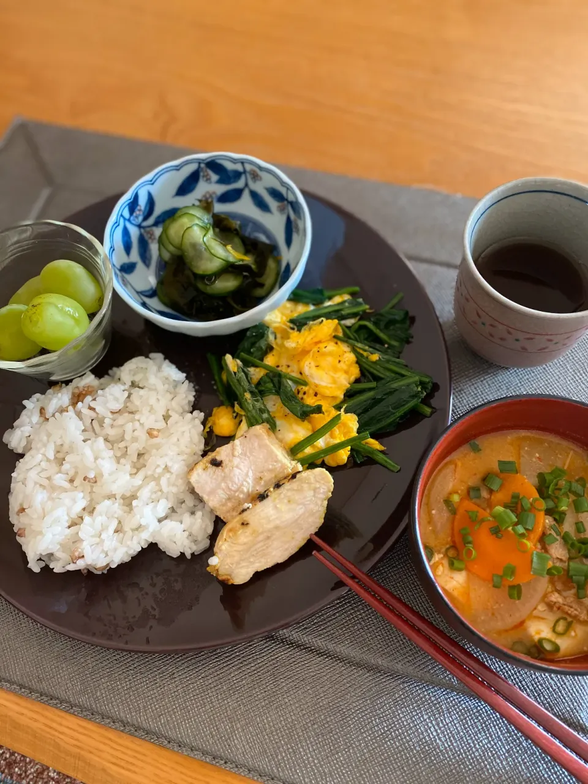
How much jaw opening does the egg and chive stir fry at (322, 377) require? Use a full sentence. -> A gripper closing on the egg and chive stir fry at (322, 377) needs an opening of about 11.1 cm.
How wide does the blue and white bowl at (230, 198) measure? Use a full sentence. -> The blue and white bowl at (230, 198) is roughly 11.5 cm across.
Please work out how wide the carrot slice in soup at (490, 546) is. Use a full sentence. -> To grasp the carrot slice in soup at (490, 546), the gripper must open about 4.3 cm.
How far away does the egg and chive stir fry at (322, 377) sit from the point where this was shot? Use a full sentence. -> From the viewpoint of this photo, the egg and chive stir fry at (322, 377) is 41.5 cm away.
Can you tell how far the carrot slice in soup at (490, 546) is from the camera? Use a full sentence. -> The depth of the carrot slice in soup at (490, 546) is 35.2 cm.
